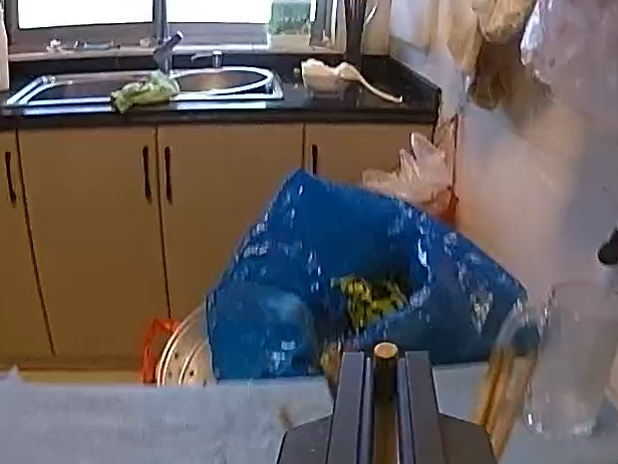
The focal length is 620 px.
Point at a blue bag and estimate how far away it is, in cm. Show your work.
Pixel: (275, 309)
Edges: (221, 279), (491, 258)
Size in pixels = √((491 − 221)² + (279 − 258)²) = 271 px
Actual size ≈ 40.1 cm
Depth = focal length × actual size ÷ size in pixels = 620 × 40.1 ÷ 271 = 91.7 cm
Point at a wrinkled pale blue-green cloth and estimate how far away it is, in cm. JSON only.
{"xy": [40, 463], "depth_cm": 47.3}
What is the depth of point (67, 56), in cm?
177.0
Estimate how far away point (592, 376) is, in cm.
57.1
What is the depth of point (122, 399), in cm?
57.9
